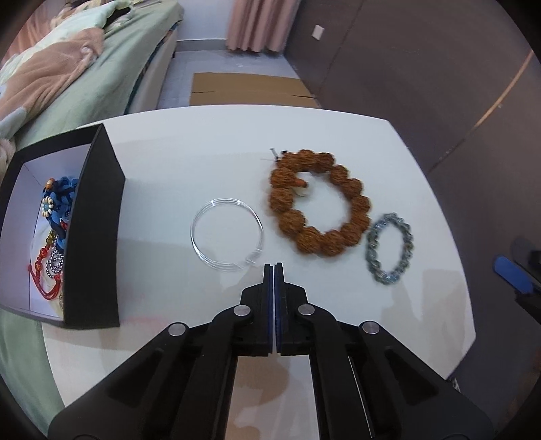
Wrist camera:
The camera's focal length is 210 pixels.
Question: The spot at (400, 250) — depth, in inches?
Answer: 6.8 in.

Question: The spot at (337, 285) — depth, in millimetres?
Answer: 145 mm.

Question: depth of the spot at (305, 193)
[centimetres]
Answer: 16.5 cm.

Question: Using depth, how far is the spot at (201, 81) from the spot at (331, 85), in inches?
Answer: 27.7 in.

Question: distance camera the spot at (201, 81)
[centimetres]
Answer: 93.1 cm.

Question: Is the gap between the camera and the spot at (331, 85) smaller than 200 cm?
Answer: Yes.

